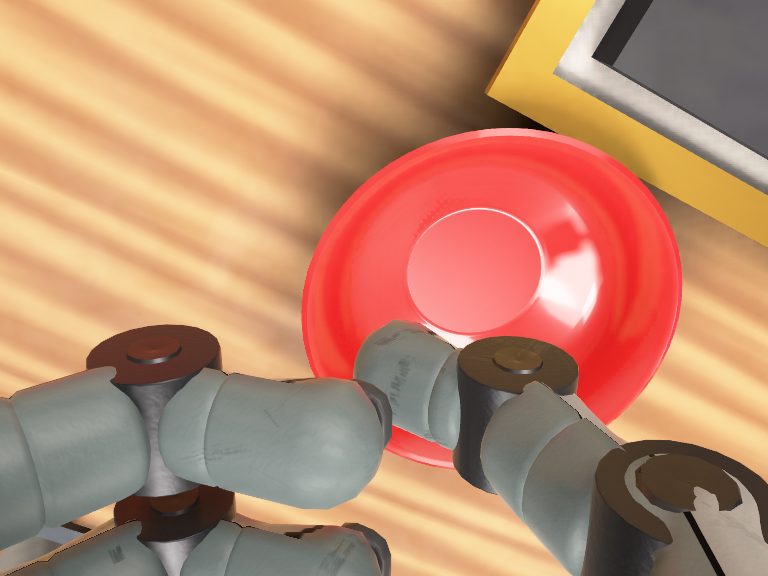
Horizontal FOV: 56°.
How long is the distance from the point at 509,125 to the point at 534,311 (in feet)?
0.24

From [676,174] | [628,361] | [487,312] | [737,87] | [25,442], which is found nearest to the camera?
[25,442]

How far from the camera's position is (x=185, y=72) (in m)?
0.25

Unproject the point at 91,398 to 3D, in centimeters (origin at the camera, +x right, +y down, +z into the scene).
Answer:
(-3.3, 1.2, 8.0)

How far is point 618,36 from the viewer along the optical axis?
0.21m

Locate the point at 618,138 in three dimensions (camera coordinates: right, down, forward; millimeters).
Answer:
(77, -49, 235)

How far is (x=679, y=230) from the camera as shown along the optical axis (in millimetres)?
283

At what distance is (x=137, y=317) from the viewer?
0.940ft

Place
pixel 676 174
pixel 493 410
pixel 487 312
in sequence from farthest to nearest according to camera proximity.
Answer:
pixel 487 312 → pixel 676 174 → pixel 493 410

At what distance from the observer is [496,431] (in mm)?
100

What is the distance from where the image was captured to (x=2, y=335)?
287mm

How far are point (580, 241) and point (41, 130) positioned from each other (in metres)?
0.20

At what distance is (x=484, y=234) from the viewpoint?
0.27 metres

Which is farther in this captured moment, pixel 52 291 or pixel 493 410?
pixel 52 291

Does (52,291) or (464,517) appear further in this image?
(464,517)

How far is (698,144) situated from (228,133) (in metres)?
0.16

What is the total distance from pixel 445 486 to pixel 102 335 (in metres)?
0.17

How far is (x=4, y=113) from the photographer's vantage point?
0.25m

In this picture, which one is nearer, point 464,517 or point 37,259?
point 37,259

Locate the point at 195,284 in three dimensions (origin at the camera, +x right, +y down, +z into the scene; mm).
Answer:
(-74, -1, 282)

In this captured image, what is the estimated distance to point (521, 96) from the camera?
0.23m

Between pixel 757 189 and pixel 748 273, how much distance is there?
0.05 metres

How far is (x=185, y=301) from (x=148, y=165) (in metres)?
0.06
